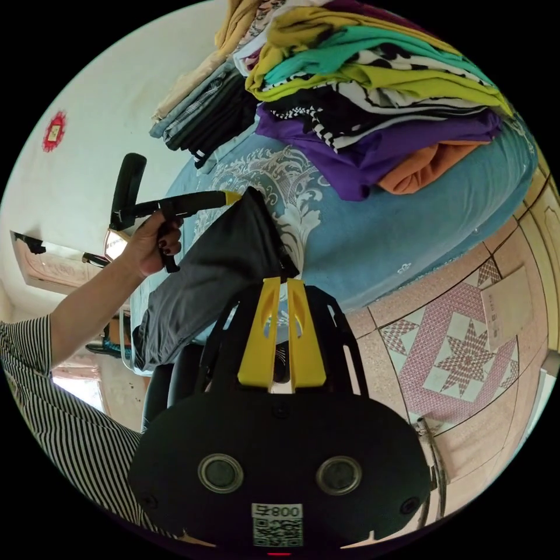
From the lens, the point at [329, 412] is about 4.4 cm away.
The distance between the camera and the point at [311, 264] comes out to 26.2 cm.
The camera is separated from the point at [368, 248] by 22.8 cm.
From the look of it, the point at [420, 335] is 64.6 cm from the camera.
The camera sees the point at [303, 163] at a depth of 29.5 cm.
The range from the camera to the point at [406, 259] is 22.6 cm.
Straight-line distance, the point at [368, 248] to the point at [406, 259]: 7.4 cm.
